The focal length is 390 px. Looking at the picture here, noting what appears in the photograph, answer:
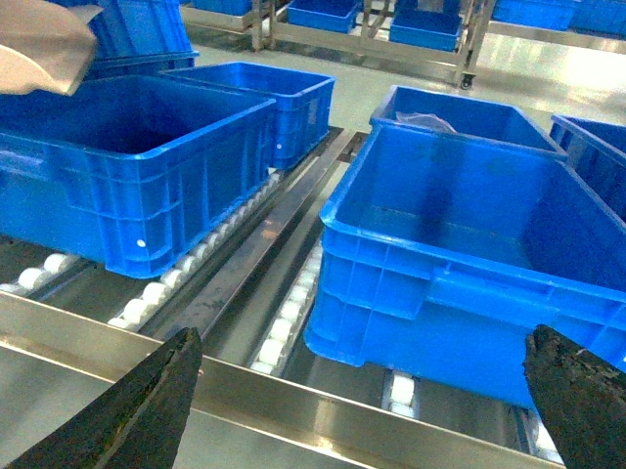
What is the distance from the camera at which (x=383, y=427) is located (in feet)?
1.16

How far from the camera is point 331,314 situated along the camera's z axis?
0.39 metres

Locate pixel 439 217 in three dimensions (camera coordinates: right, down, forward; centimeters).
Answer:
(22.4, -4.5, 74.3)

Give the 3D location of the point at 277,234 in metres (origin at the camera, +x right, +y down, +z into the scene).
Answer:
(-0.070, -0.011, 0.601)

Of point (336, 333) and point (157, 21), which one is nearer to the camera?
point (336, 333)

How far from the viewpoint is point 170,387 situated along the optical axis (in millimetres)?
79

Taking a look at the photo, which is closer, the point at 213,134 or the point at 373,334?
the point at 373,334

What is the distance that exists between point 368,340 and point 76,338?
0.31 meters

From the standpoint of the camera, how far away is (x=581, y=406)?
0.250 ft

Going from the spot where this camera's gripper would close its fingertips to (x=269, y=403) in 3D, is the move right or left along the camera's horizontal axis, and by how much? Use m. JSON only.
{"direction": "left", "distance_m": 0.061}

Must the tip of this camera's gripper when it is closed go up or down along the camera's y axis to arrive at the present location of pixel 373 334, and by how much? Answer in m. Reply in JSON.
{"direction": "down", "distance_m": 0.071}

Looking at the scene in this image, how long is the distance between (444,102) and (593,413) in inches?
42.72

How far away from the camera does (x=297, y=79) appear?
1.07 m

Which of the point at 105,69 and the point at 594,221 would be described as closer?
the point at 594,221

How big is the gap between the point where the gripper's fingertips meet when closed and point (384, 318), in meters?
0.28

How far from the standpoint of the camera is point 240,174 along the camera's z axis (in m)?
0.68

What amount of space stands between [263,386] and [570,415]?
328mm

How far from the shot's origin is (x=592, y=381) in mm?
78

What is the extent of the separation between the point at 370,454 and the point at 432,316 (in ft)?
0.50

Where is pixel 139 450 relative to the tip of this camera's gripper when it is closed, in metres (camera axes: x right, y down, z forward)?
(-0.042, 0.015, -0.031)

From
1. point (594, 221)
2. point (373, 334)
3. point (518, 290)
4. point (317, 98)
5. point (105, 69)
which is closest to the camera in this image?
point (518, 290)

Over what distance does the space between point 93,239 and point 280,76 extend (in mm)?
776

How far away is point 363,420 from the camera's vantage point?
35.7 cm

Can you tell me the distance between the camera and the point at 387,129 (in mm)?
688

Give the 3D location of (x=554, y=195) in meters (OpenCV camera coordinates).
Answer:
(0.367, -0.072, 0.614)

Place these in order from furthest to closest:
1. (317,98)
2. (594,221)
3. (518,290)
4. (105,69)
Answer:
(317,98)
(105,69)
(594,221)
(518,290)

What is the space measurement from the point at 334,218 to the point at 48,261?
1.307ft
